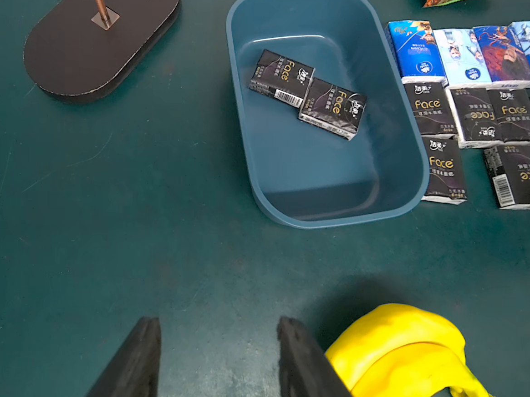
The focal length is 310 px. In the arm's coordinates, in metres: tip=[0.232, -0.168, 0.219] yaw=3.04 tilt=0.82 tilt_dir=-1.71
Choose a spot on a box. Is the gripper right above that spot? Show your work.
Box: pixel (523, 190)
Spot straight below the gripper: (211, 303)
Offset right in the image ≈ 0.317 m
Offset up in the image ≈ 0.098 m
Image right, in the arm's axes = (cos(yaw), sin(yaw)) = (cos(3.04), sin(3.04)) = (-0.995, 0.101)
Image up, in the arm's axes = (-sin(yaw), cos(yaw)) = (-0.101, -0.995)
Move = offset right × image right + offset up × image up = 0.317 × (-0.995, 0.101) + 0.098 × (-0.101, -0.995) = (-0.325, -0.065) m
Goal = tip + move = (0.232, -0.168) + (-0.325, -0.065) = (-0.093, -0.233) m
Distance to move = √((-0.325)² + (-0.065)²) = 0.331 m
Lined up (within 0.02 m)? 0.331 ≥ 0.02, so no
